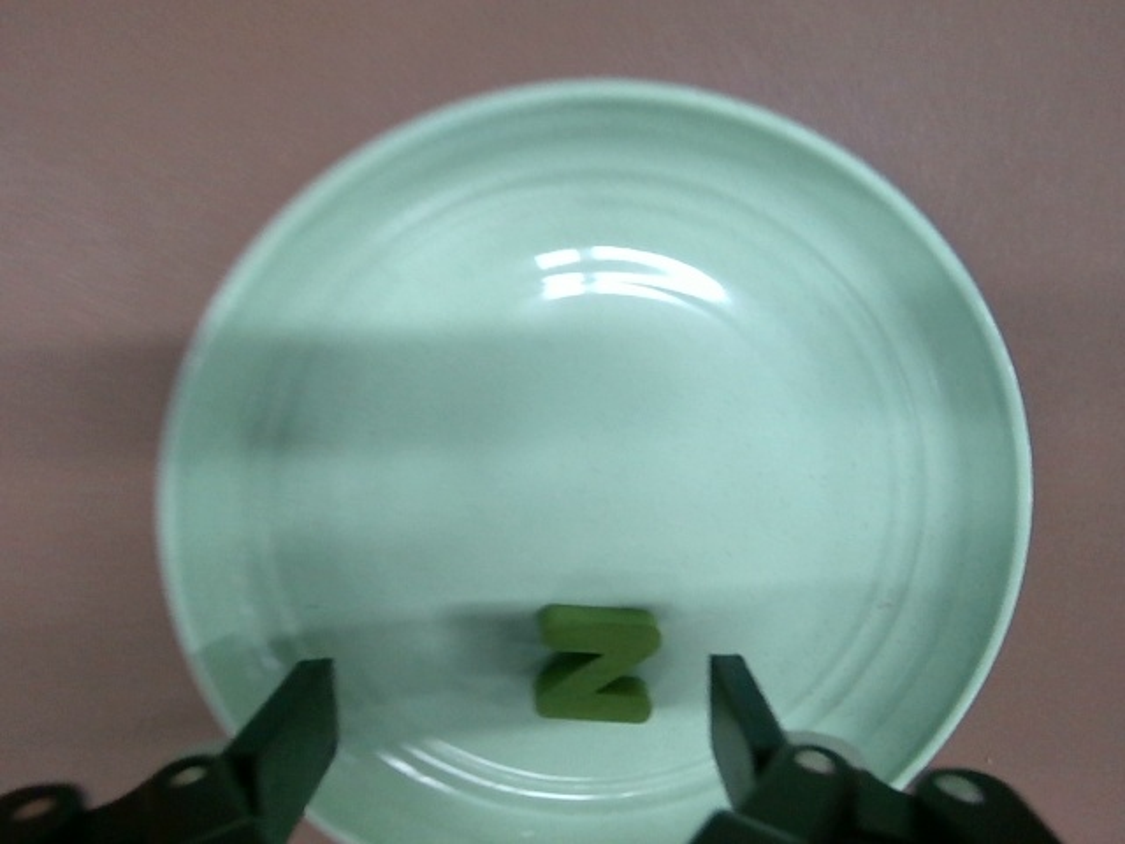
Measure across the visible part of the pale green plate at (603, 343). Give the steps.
Actual size: about 19.4 cm
Edges: (164, 462), (1029, 462)
Apparent size = 1029 - 164 = 865 px
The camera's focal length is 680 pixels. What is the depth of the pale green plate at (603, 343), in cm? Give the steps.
Distance from the camera = focal length * actual size / apparent size = 680 * 19.4 / 865 = 15.3 cm
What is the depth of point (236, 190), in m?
0.16
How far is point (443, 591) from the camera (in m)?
0.18
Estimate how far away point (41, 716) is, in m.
0.19
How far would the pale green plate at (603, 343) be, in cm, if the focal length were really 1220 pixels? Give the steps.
Distance from the camera = focal length * actual size / apparent size = 1220 * 19.4 / 865 = 27.4 cm
